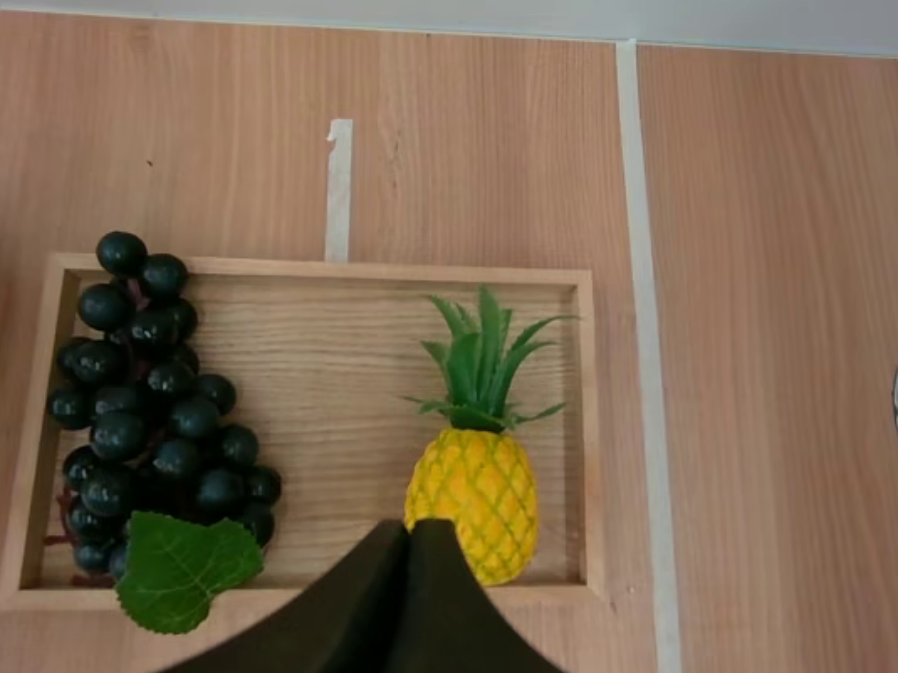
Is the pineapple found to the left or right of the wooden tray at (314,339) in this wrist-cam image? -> Right.
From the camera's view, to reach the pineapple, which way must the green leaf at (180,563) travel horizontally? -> Right.
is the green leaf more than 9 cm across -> No.
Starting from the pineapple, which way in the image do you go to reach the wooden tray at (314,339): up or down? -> Up.
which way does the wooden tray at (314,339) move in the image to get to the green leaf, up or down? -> Down.
